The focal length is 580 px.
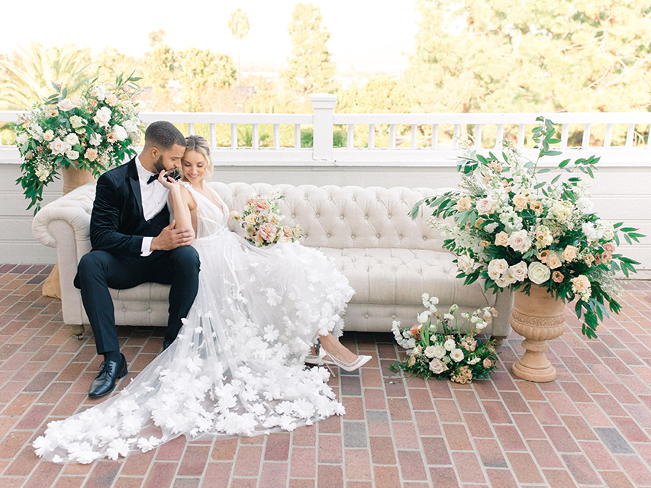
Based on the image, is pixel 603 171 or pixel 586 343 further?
pixel 603 171

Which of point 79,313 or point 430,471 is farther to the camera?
point 79,313

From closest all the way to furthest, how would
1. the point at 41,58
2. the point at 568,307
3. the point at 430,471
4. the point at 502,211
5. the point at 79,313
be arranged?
the point at 430,471
the point at 502,211
the point at 79,313
the point at 568,307
the point at 41,58

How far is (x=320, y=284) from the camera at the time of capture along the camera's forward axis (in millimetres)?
3141

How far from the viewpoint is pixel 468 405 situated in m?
2.87

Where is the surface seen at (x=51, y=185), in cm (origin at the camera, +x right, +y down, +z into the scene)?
(-226, -48, 473)

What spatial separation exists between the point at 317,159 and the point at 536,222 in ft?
7.18

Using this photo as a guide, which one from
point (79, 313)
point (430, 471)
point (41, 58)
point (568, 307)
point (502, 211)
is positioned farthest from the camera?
point (41, 58)

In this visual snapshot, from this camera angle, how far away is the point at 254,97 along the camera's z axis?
1949 cm

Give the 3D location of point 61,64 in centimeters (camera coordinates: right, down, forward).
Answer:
(-708, -482, 1539)

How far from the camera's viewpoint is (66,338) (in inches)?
138

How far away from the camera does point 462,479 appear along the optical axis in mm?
2323

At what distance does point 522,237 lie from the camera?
9.19ft

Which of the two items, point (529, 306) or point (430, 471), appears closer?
point (430, 471)

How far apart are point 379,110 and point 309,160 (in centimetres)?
1379

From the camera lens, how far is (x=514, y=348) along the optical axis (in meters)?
3.53

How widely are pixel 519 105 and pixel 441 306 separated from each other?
12815 mm

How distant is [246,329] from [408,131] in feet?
49.0

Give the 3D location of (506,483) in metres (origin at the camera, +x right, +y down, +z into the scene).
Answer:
(0.72, 0.95, 2.31)

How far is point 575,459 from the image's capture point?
2.47 meters

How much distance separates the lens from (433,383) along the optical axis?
3.07 meters

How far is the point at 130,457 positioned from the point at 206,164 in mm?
1673

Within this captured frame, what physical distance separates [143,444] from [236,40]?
67.6 ft
